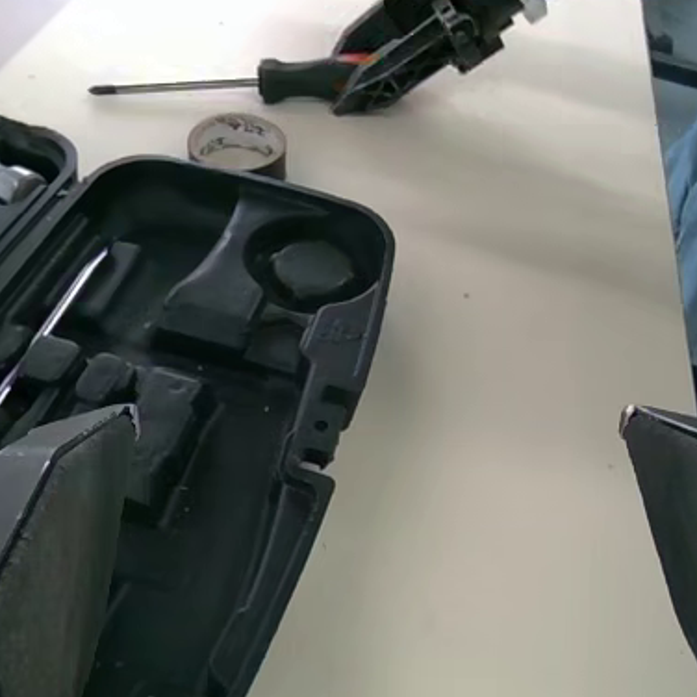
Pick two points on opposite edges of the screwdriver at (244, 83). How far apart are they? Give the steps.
Actual size ~ 14.6 cm
Opposite edges: (97, 95), (350, 76)
Apparent size = sqrt((350 - 97)**2 + (95 - 76)**2) = 254 px
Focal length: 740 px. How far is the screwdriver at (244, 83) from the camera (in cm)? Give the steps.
Distance from the camera = focal length * actual size / apparent size = 740 * 14.6 / 254 = 42.5 cm
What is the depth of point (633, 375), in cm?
30.3
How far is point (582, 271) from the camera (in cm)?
34.2
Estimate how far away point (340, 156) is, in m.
0.390
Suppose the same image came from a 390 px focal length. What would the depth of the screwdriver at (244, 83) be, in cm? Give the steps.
Distance from the camera = focal length * actual size / apparent size = 390 * 14.6 / 254 = 22.4 cm
